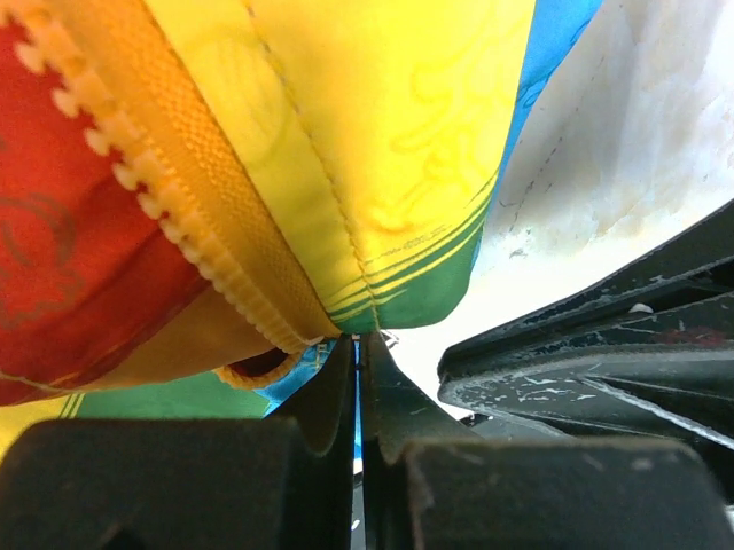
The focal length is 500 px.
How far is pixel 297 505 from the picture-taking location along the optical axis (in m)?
0.04

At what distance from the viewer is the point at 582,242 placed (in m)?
0.18

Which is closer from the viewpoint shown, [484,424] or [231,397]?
[231,397]

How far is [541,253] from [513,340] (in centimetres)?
6.1

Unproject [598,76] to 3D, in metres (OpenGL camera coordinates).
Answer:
(0.070, 0.060, -0.149)

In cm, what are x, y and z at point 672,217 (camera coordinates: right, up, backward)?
(12.4, 2.4, -20.2)

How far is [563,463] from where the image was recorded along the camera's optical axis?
3.3cm

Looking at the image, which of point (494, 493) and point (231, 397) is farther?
point (231, 397)

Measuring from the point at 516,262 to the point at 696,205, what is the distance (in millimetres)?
94

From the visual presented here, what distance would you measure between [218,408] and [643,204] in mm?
170

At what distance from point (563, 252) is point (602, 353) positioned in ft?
0.26

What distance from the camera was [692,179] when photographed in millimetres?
195

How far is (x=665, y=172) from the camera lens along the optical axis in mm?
186

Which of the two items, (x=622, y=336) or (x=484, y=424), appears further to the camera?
(x=484, y=424)

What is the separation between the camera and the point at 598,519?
3.1 centimetres

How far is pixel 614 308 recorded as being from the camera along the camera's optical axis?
117 mm

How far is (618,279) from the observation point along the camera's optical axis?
0.12 metres
